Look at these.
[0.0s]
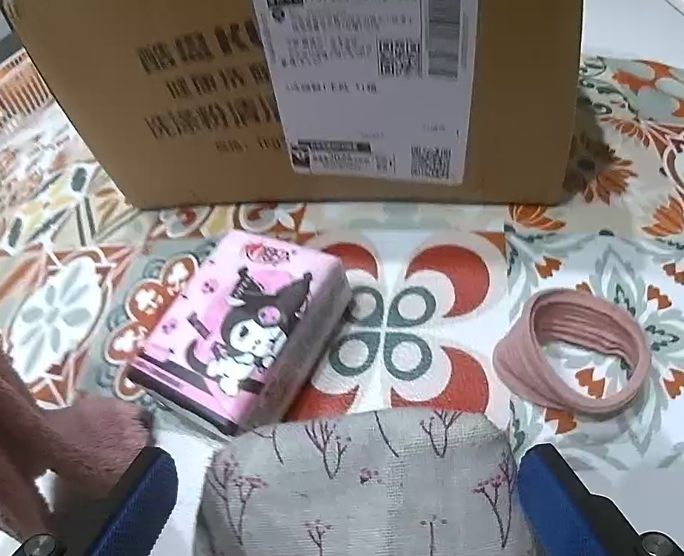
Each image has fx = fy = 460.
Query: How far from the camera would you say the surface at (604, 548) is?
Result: About 6.2 centimeters
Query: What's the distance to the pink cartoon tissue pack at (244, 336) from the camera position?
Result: About 14.0 centimeters
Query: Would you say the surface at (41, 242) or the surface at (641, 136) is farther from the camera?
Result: The surface at (41, 242)
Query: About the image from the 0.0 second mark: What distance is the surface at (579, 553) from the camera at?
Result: About 7.0 centimeters
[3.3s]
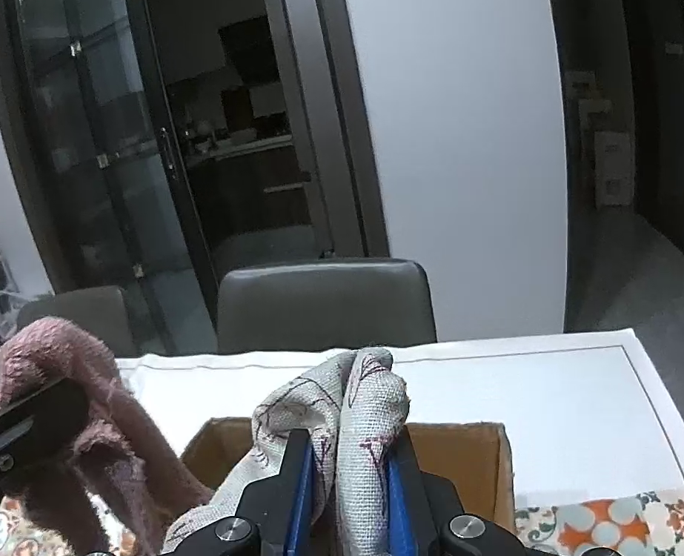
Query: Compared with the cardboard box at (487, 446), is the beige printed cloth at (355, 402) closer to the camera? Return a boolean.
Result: True
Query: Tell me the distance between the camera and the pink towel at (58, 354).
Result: About 13.5 centimeters
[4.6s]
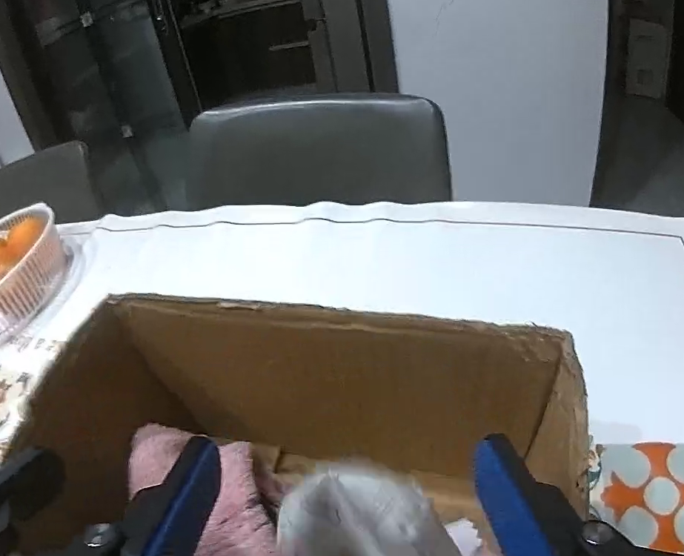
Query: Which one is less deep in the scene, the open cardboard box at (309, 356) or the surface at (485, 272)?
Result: The open cardboard box at (309, 356)
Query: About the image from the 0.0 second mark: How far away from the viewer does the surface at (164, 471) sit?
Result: About 10.1 centimeters
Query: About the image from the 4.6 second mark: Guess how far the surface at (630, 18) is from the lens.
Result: About 224.8 centimeters
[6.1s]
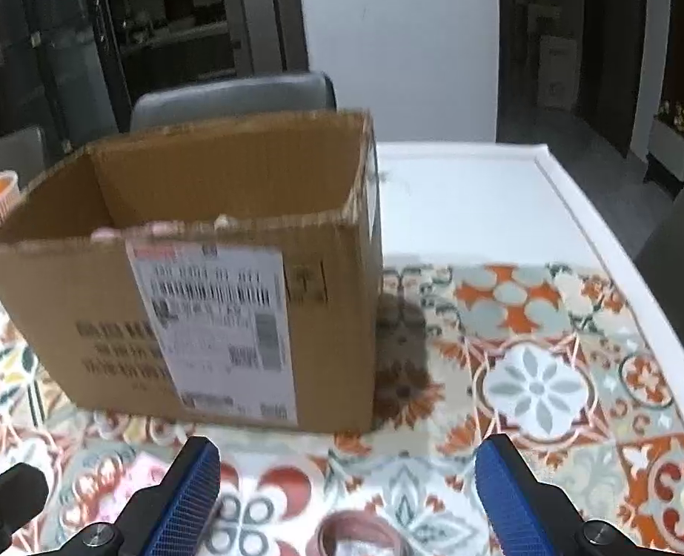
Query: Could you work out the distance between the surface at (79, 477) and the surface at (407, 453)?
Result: About 21.6 centimeters
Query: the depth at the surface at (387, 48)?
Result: About 125.0 centimeters
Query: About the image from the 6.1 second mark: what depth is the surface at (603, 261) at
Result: About 37.6 centimeters
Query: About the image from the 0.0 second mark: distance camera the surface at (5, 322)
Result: About 22.1 centimeters
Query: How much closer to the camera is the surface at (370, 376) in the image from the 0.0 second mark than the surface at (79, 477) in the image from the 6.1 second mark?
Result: 9.5 centimeters
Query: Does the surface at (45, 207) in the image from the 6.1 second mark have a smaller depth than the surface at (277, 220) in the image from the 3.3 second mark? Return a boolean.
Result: True
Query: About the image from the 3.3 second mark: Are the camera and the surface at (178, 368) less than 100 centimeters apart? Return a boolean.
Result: True
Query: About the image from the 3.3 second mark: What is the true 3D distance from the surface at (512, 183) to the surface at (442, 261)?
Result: About 33.7 centimeters
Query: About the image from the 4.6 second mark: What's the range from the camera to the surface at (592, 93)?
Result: About 105.0 centimeters
